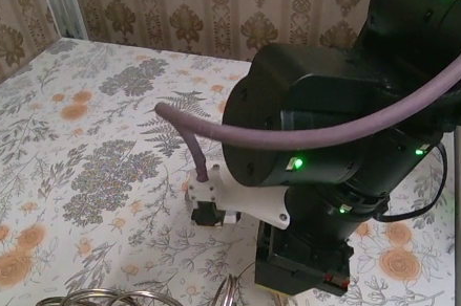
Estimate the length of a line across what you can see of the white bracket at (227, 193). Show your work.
Real size ~ 7.7 cm
Endpoints: (189, 179), (289, 217)
Apparent size = sqrt((289 - 189)**2 + (217 - 179)**2) = 107 px
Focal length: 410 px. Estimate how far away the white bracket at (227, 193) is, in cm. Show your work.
Depth = focal length * real size / apparent size = 410 * 7.7 / 107 = 29.5 cm
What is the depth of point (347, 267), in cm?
29.2
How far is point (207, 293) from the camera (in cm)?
39.7
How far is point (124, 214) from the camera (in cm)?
47.2
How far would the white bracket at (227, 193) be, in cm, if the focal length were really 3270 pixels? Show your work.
Depth = focal length * real size / apparent size = 3270 * 7.7 / 107 = 235.3 cm
